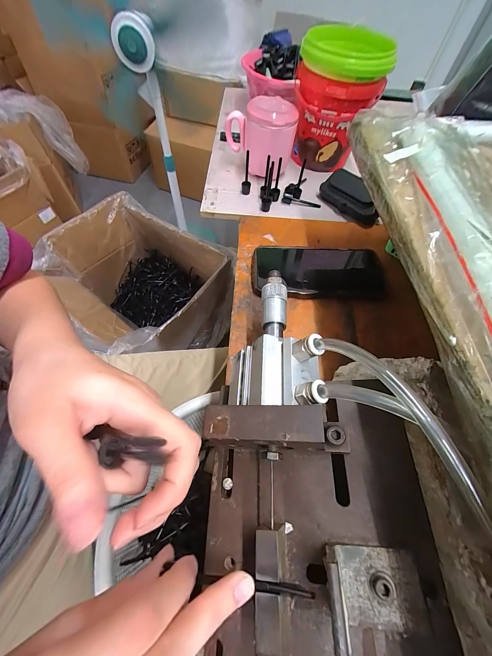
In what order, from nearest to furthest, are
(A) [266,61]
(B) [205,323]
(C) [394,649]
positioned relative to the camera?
(C) [394,649] < (A) [266,61] < (B) [205,323]

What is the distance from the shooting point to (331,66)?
0.343 m

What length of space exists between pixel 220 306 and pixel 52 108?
1361mm

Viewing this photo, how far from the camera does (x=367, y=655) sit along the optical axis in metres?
0.139

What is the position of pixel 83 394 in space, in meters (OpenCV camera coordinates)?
(-0.083, 0.034, 0.131)

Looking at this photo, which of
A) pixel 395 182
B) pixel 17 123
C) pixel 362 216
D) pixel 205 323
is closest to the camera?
pixel 395 182

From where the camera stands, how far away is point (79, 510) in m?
0.103

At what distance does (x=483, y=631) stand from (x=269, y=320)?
222mm

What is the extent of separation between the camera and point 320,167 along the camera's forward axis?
45.5cm

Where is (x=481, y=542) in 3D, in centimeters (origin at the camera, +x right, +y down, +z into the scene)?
(14.8, 13.5, 15.9)

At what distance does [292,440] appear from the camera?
5.44 inches

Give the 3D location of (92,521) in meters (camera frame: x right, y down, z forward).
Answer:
(-0.061, 0.077, 0.101)

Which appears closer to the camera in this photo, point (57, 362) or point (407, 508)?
point (57, 362)

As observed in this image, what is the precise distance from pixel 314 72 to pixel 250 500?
1.741 feet

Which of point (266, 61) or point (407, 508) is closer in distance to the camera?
point (407, 508)

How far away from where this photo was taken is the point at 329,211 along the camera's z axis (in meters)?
0.410

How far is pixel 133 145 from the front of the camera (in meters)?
1.470

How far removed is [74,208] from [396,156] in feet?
5.145

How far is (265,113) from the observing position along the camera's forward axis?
36.1cm

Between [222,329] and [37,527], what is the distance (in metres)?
0.545

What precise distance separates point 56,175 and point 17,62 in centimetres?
90.0

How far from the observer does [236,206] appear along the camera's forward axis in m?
0.415
